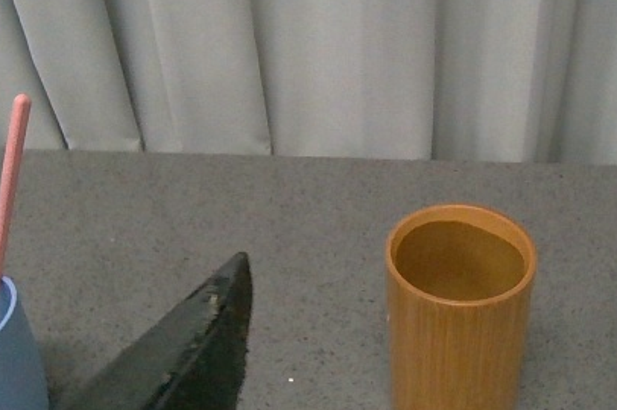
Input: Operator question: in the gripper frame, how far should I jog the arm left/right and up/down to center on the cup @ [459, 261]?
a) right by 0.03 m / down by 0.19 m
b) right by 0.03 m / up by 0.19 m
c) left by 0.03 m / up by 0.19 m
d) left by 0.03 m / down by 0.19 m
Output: a
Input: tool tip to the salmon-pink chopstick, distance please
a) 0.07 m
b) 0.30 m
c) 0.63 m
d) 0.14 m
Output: b
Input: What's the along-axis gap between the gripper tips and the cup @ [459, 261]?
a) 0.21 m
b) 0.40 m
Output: a
